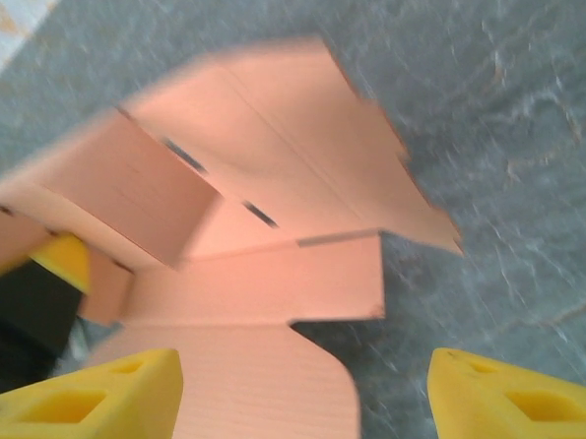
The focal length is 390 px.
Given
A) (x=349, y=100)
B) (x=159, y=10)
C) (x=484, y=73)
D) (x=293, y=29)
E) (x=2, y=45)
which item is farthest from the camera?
(x=2, y=45)

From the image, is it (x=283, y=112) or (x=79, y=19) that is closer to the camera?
(x=283, y=112)

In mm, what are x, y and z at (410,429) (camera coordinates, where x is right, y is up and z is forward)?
(62, -112, 201)

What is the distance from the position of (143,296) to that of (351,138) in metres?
0.196

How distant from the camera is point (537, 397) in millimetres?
70

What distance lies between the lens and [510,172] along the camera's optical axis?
7.26 inches

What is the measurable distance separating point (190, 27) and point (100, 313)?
0.808ft

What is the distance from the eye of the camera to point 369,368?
0.217 metres

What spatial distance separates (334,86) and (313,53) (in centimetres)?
1.0

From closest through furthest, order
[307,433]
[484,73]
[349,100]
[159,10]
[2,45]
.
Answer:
1. [349,100]
2. [307,433]
3. [484,73]
4. [159,10]
5. [2,45]

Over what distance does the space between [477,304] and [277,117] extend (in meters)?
0.141

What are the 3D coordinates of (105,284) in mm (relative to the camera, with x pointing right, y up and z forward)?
(-121, -42, 251)

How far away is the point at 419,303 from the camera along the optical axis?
20.5 cm

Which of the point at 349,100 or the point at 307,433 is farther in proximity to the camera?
the point at 307,433

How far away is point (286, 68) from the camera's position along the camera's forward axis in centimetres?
9.7

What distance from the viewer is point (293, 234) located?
0.187 meters

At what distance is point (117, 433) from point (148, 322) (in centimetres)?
19.0

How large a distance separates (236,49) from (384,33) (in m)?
0.123

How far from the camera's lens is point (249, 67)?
100 millimetres

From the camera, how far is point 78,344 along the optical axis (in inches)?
15.56

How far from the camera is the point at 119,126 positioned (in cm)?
12.5

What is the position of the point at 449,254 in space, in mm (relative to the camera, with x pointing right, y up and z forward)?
(81, -18, 198)
